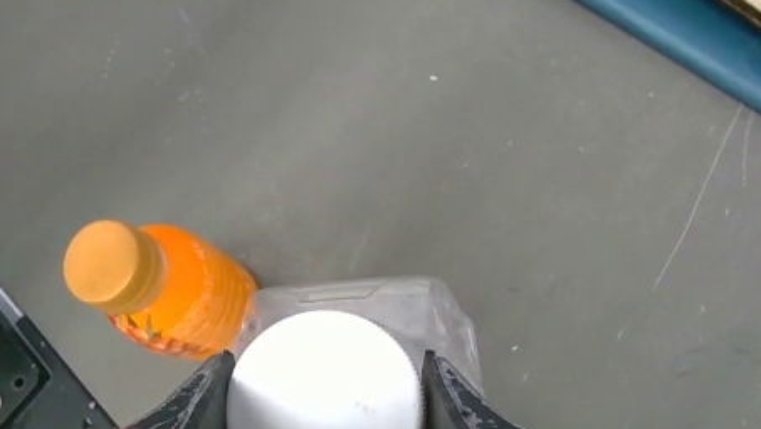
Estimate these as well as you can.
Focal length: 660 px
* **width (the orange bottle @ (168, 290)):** 5.7 cm
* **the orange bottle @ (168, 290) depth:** 30.4 cm
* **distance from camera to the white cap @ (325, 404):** 12.7 cm
